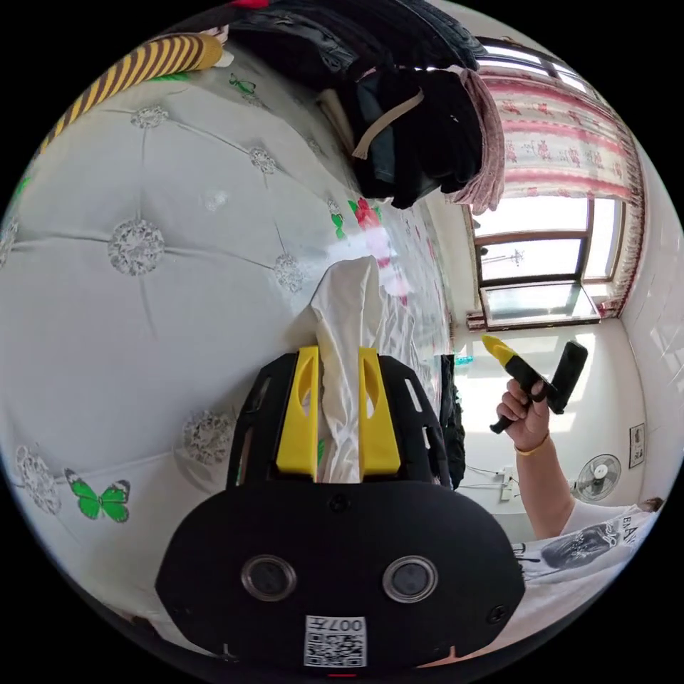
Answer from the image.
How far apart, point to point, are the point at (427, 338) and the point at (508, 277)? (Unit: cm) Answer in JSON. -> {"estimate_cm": 213.4}
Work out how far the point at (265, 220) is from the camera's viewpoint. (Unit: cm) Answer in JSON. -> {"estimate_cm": 13.7}
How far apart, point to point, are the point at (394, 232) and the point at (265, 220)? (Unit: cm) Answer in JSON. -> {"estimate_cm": 44.4}
